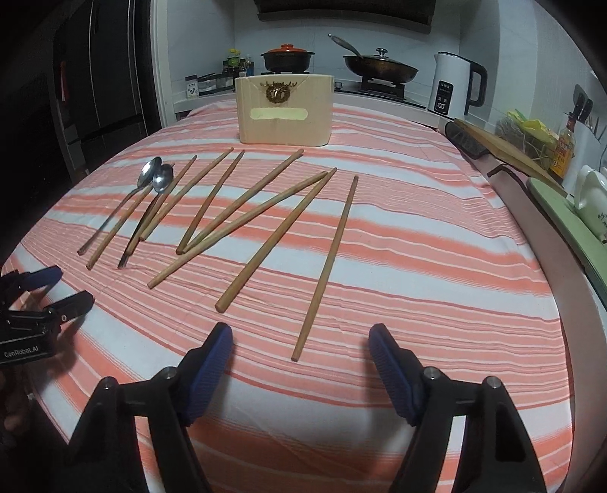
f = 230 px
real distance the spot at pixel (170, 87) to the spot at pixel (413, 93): 120.8 cm.
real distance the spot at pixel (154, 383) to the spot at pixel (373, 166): 33.9 cm.
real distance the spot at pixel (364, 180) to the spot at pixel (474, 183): 21.1 cm.
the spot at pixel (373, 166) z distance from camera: 30.2 cm.
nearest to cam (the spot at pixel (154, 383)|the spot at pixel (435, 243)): The spot at pixel (154, 383).
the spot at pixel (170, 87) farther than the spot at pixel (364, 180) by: 38.9 cm.
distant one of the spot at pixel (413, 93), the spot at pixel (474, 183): The spot at pixel (413, 93).
